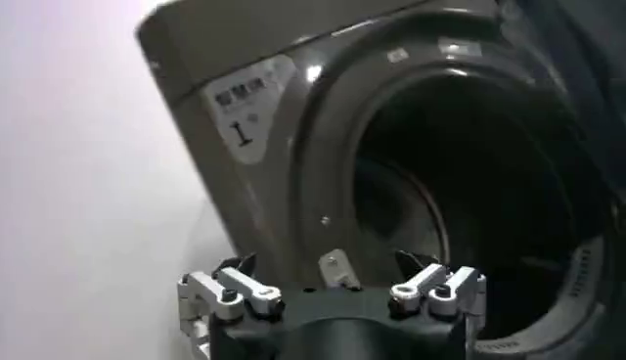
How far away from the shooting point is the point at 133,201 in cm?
104.1

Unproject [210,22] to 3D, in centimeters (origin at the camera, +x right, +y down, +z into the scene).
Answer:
(-13.4, -21.0, 42.8)

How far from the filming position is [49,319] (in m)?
0.902

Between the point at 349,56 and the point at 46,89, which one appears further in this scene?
the point at 46,89

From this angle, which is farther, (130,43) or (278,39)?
(130,43)

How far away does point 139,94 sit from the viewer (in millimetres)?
1159

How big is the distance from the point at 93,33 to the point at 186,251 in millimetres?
896

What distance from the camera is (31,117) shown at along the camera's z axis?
41.51 inches

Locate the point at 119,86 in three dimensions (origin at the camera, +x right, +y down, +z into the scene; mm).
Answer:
(-687, -337, 1153)

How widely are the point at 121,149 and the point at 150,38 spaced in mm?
784

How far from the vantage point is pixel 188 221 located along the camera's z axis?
1059 mm

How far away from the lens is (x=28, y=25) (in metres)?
1.154

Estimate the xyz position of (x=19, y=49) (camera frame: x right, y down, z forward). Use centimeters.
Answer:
(-101.5, -45.6, 111.9)

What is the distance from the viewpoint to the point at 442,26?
1.673 feet

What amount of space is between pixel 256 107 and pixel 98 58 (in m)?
1.100

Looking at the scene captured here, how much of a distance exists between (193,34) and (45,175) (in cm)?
91.6

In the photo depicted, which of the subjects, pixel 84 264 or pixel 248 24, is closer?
pixel 248 24

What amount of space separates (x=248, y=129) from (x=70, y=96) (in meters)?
1.057

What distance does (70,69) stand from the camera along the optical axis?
113.4cm

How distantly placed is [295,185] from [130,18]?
4.137 feet

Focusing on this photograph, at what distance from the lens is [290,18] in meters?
0.455
